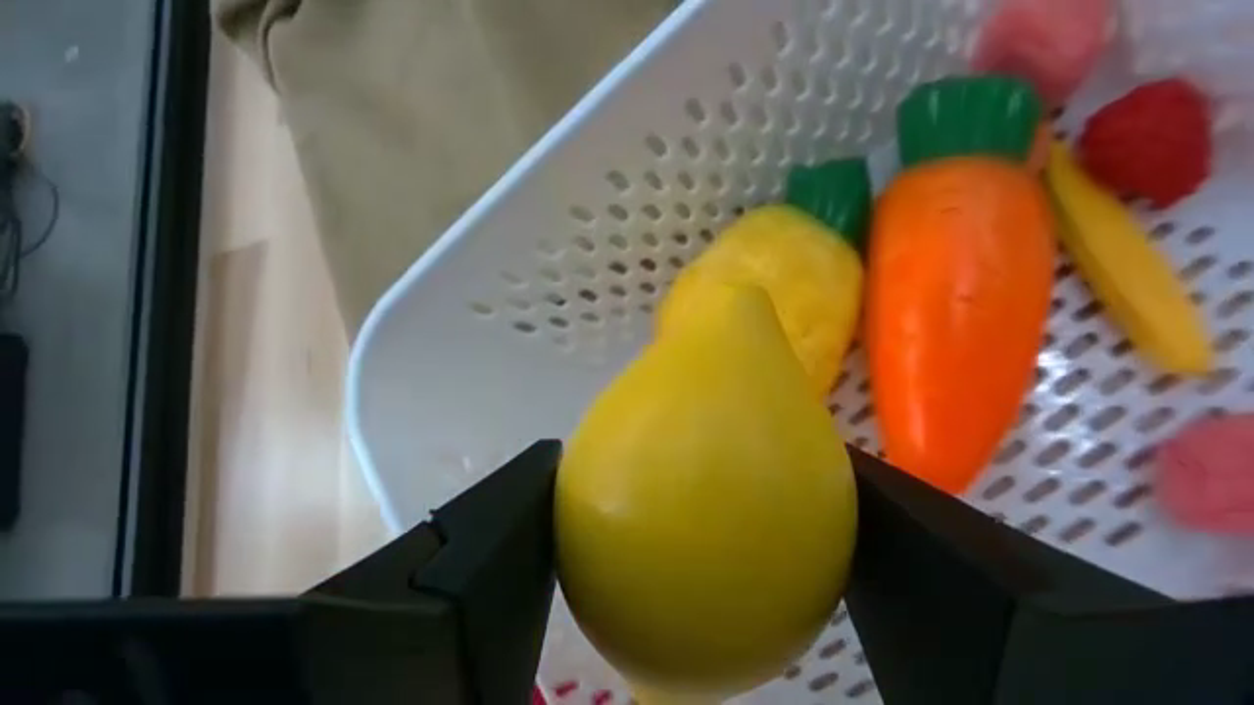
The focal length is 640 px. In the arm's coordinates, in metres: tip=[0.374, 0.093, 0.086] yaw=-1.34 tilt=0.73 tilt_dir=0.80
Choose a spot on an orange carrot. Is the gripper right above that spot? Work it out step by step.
Orange carrot: pixel (961, 294)
Spot straight below the gripper: (691, 468)
Offset right in the picture ≈ 0.047 m
Offset up in the picture ≈ 0.038 m
Picture right, in the arm's axes = (cos(yaw), sin(yaw)) = (cos(-1.34), sin(-1.34)) = (0.229, -0.973)
Picture up, in the arm's axes = (-sin(yaw), cos(yaw)) = (0.973, 0.229)
Move = offset right × picture right + offset up × picture up = 0.047 × (0.229, -0.973) + 0.038 × (0.973, 0.229) = (0.048, -0.037) m
New position = tip + move = (0.374, 0.093) + (0.048, -0.037) = (0.422, 0.056) m
Length of the move = √(0.048² + (-0.037)²) = 0.061 m
Lined up (within 0.02 m)? 0.061 ≥ 0.02, so no
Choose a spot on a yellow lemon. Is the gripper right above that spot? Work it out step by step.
Yellow lemon: pixel (706, 470)
Spot straight below the gripper: (691, 468)
Offset right in the picture ≈ 0.013 m
Offset up in the picture ≈ -0.002 m
Picture right, in the arm's axes = (cos(yaw), sin(yaw)) = (cos(-1.34), sin(-1.34)) = (0.229, -0.973)
Picture up, in the arm's axes = (-sin(yaw), cos(yaw)) = (0.973, 0.229)
Move = offset right × picture right + offset up × picture up = 0.013 × (0.229, -0.973) + (-0.002) × (0.973, 0.229) = (0.001, -0.013) m
New position = tip + move = (0.374, 0.093) + (0.001, -0.013) = (0.375, 0.080) m
Length of the move = √(0.001² + (-0.013)²) = 0.013 m
Lined up (within 0.02 m)? 0.013 < 0.02, so yes
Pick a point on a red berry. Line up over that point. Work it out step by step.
Red berry: pixel (1147, 138)
Spot straight below the gripper: (691, 468)
Offset right in the picture ≈ 0.089 m
Offset up in the picture ≈ 0.072 m
Picture right, in the arm's axes = (cos(yaw), sin(yaw)) = (cos(-1.34), sin(-1.34)) = (0.229, -0.973)
Picture up, in the arm's axes = (-sin(yaw), cos(yaw)) = (0.973, 0.229)
Move = offset right × picture right + offset up × picture up = 0.089 × (0.229, -0.973) + 0.072 × (0.973, 0.229) = (0.090, -0.070) m
New position = tip + move = (0.374, 0.093) + (0.090, -0.070) = (0.464, 0.023) m
Length of the move = √(0.090² + (-0.070)²) = 0.114 m
Lined up before moving (within 0.02 m)? 0.114 ≥ 0.02, so no
